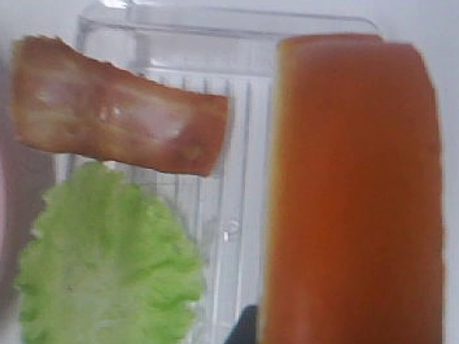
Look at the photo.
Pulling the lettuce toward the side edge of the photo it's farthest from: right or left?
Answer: right
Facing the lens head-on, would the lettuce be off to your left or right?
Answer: right
